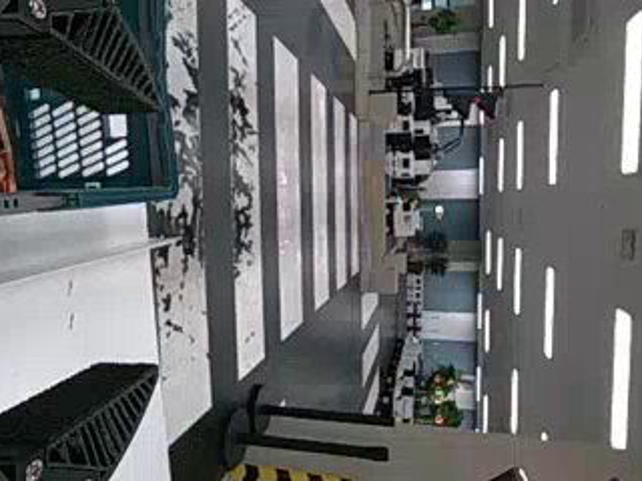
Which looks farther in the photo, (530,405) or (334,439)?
(530,405)

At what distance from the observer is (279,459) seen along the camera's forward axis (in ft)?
8.269

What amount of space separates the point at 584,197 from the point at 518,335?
4.117 meters

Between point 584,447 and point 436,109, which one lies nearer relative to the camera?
point 584,447

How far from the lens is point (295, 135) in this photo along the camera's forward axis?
3.594 metres

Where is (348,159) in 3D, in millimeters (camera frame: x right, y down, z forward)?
(355, -1067, 5698)

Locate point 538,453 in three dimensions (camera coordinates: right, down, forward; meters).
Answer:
(1.301, 1.279, 2.578)

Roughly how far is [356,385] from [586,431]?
2916mm

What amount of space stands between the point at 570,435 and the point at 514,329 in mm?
3511

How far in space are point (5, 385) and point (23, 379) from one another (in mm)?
18

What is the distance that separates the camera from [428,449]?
2625mm

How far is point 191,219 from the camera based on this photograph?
2.066 metres

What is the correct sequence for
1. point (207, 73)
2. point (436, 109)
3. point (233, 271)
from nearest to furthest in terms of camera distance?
point (207, 73) < point (233, 271) < point (436, 109)

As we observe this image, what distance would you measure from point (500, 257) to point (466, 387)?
17.684 ft

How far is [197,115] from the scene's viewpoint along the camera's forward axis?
6.920 feet

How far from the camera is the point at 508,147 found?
359.12 inches

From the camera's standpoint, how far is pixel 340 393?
523.6 cm

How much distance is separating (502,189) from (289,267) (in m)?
7.838

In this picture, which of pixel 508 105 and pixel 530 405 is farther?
pixel 508 105

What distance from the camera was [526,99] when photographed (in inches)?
295.33

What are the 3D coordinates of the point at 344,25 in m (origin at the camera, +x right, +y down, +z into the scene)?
(0.287, -2.684, 5.363)

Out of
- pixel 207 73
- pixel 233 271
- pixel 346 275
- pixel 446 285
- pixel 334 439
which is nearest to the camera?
pixel 207 73

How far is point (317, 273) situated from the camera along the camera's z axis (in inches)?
167.90
